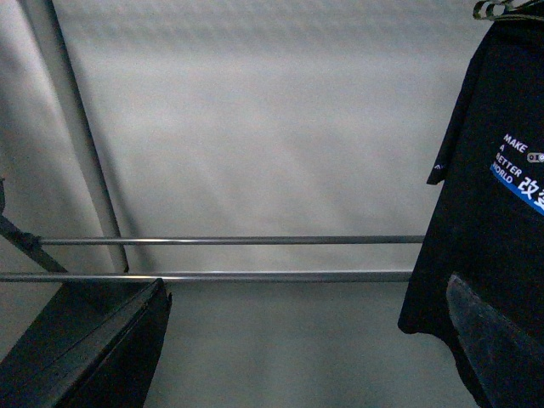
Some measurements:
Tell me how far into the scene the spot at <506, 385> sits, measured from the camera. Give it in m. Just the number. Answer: 0.08
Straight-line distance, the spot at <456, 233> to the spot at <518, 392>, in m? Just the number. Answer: 0.75
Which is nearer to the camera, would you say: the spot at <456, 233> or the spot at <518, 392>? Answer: spot at <518, 392>
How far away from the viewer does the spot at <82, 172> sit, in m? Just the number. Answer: 1.35
